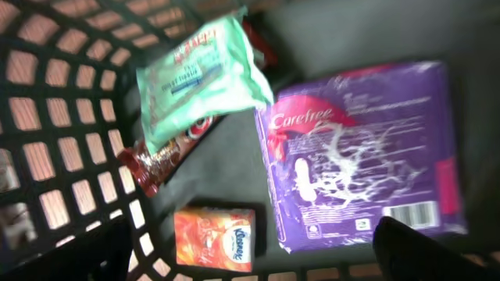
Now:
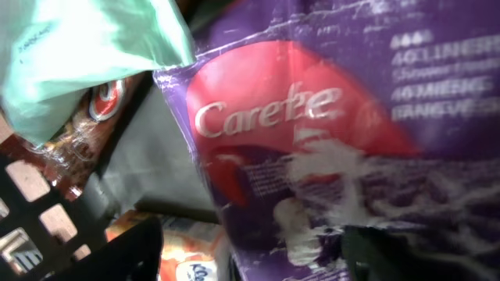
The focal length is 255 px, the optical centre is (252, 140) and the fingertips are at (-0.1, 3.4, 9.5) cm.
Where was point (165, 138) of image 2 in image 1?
[221, 154]
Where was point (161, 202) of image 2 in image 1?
[207, 199]
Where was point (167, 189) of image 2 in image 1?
[214, 189]
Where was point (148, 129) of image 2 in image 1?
[211, 149]
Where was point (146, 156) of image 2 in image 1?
[204, 167]
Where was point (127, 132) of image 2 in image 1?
[195, 152]
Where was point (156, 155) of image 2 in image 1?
[212, 166]
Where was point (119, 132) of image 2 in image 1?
[189, 152]
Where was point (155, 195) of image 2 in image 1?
[204, 194]
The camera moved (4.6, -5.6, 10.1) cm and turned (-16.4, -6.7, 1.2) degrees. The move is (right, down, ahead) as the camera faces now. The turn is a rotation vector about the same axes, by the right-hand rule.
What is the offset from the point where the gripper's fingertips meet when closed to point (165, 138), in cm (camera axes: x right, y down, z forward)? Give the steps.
In image 1: (221, 154)
Lens distortion: small
Corrected for the turn = (221, 154) rotated by (16.4, 6.7, -1.2) degrees = (250, 80)
Parallax in x = 250 - 165 = 85 px
Pixels from centre = 250 - 252 = -2 px
Depth = (focal length * move right - pixels from centre * move ahead) / parallax = (255 * 4.6 - (-2) * 10.1) / 85 = (1173 - (-20.2)) / 85 = 1193.2 / 85 = 14.0 cm
Right of the camera = (x - centre x) * depth / focal length = (165 - 252) * 14.0 / 255 = -4.8 cm
Down from the camera = (y - centre y) * depth / focal length = (138 - 140) * 14.0 / 255 = -0.1 cm
Offset = (right, down, depth) - fingertips = (-4.8, -0.1, 14.0) - (-0.1, 3.4, 9.5) = (-4.7, -3.5, 4.5) cm
Is that point where the fingertips would close? no
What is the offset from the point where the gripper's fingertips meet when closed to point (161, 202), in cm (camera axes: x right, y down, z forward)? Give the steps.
In image 1: (207, 199)
Lens distortion: small
Corrected for the turn = (207, 199) rotated by (16.4, 6.7, -1.2) degrees = (239, 125)
Parallax in x = 239 - 161 = 78 px
Pixels from centre = 239 - 252 = -13 px
Depth = (focal length * move right - pixels from centre * move ahead) / parallax = (255 * 4.6 - (-13) * 10.1) / 78 = (1173 - (-131.3)) / 78 = 1304.3 / 78 = 16.7 cm
Right of the camera = (x - centre x) * depth / focal length = (161 - 252) * 16.7 / 255 = -6.0 cm
Down from the camera = (y - centre y) * depth / focal length = (202 - 140) * 16.7 / 255 = 4.1 cm
Offset = (right, down, depth) - fingertips = (-6.0, 4.1, 16.7) - (-0.1, 3.4, 9.5) = (-5.9, 0.7, 7.2) cm
Is that point where the fingertips would close? no
